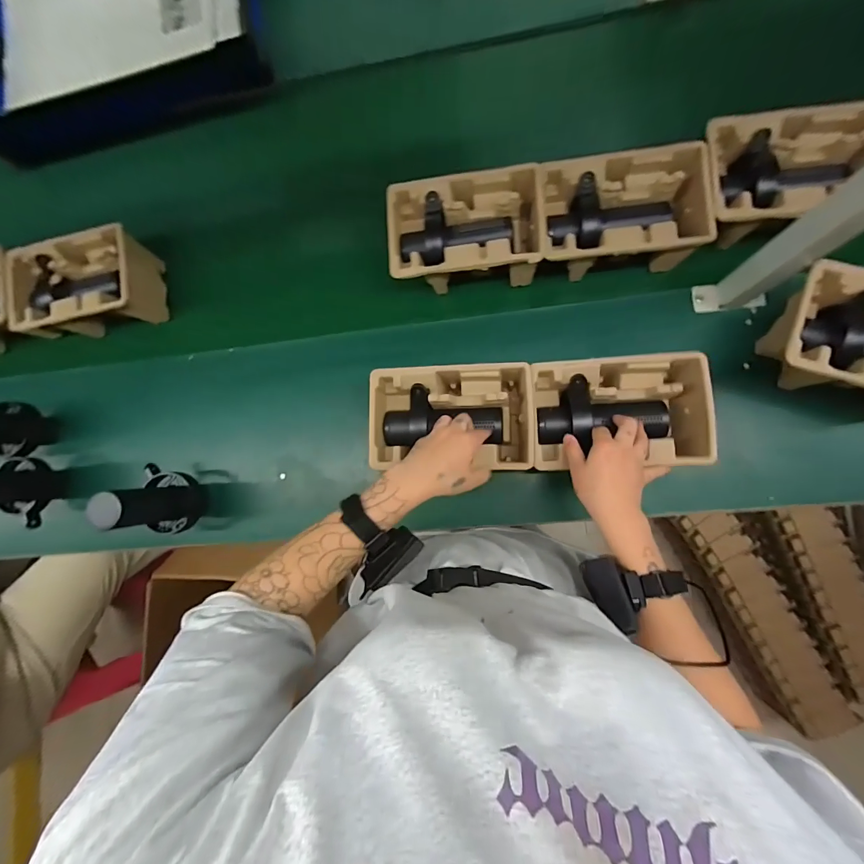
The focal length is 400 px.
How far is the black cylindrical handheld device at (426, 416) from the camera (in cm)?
56.7
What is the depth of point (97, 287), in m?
0.673
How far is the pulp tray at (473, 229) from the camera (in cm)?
62.5
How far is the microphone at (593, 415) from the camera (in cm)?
55.3
